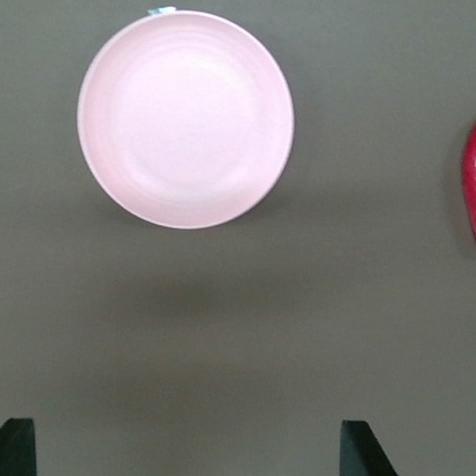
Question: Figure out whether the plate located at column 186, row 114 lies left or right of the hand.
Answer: left

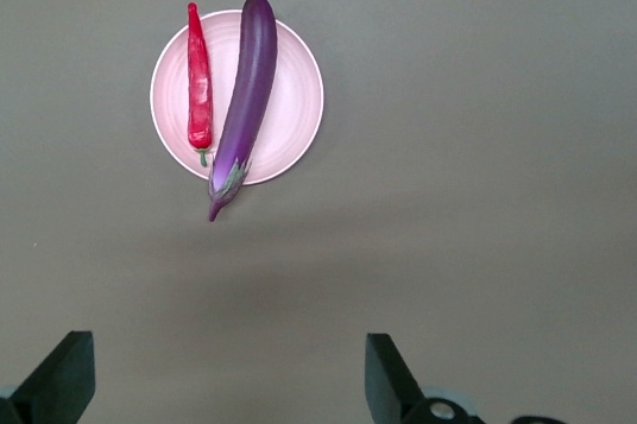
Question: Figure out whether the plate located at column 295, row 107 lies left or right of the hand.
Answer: right

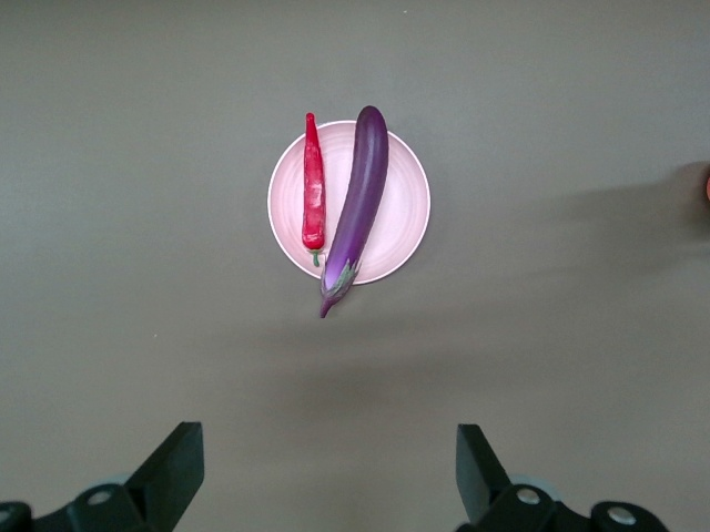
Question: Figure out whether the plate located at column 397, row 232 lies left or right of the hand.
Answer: right

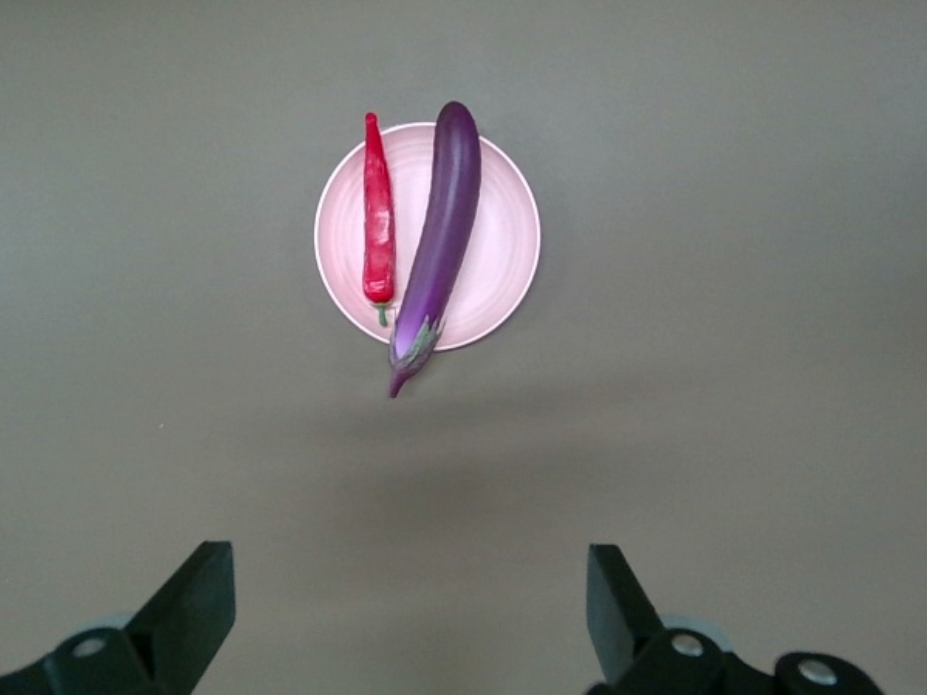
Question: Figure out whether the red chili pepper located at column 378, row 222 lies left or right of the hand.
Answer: left

